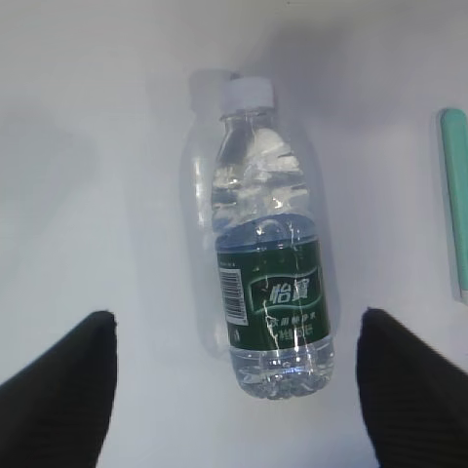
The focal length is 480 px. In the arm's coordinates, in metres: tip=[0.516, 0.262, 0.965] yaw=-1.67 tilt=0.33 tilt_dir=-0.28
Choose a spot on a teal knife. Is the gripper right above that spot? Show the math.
Teal knife: pixel (461, 200)
Spot straight below the gripper: (216, 262)
Gap right in the picture ≈ 0.159 m
Gap up in the picture ≈ 0.037 m
Picture right, in the arm's axes = (cos(yaw), sin(yaw)) = (cos(-1.67), sin(-1.67)) = (-0.099, -0.995)
Picture up, in the arm's axes = (-sin(yaw), cos(yaw)) = (0.995, -0.099)
Move = gap right × picture right + gap up × picture up = 0.159 × (-0.099, -0.995) + 0.037 × (0.995, -0.099) = (0.021, -0.162) m
New position = tip + move = (0.516, 0.262) + (0.021, -0.162) = (0.537, 0.100) m
Length of the move = √(0.021² + (-0.162)²) = 0.163 m
Lined up (within 0.02 m)? 0.163 ≥ 0.02, so no
